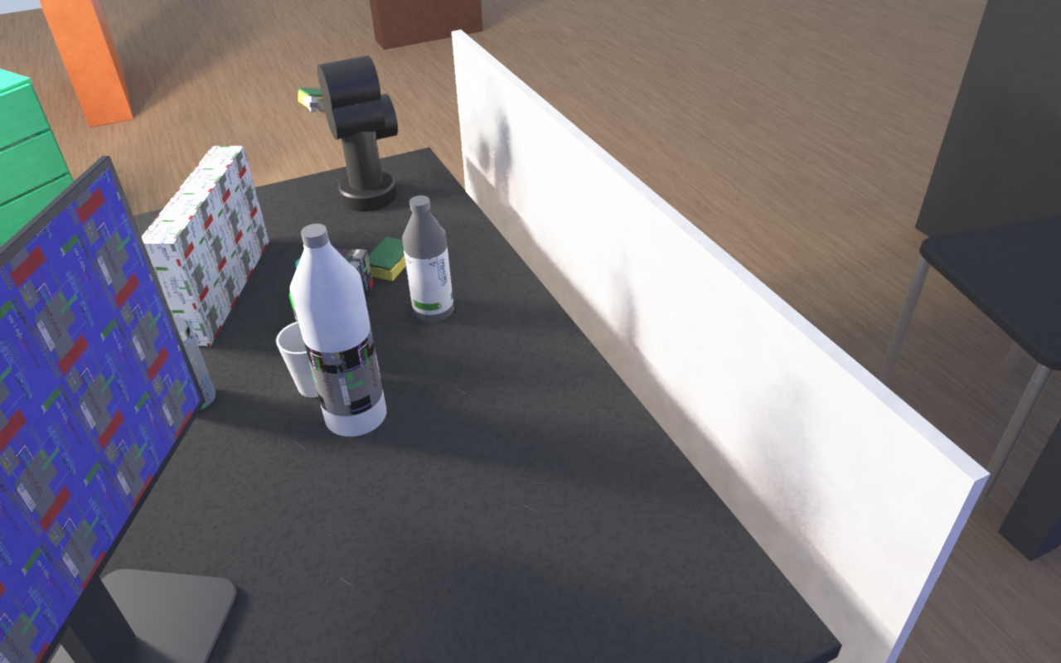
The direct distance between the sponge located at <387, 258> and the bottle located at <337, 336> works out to 0.420 m.
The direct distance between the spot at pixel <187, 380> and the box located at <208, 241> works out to 0.395 m.
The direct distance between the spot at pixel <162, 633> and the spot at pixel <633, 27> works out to 3.933 m.
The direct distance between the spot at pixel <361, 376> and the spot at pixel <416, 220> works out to 0.277 m.
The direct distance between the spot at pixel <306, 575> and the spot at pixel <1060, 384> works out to 1.998 m.
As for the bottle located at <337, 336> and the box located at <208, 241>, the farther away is the box.
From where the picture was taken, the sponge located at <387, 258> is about 1.426 m away.
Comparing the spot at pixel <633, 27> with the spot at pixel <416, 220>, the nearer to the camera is the spot at pixel <416, 220>.
